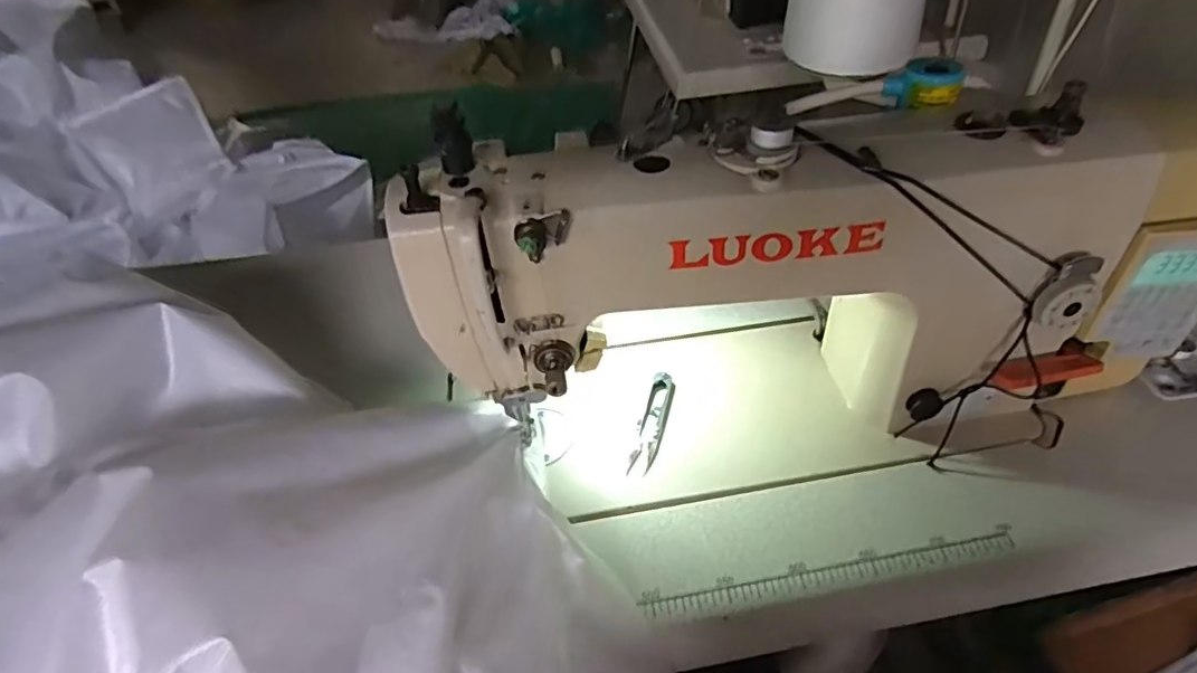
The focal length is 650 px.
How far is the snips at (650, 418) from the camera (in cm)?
52.4
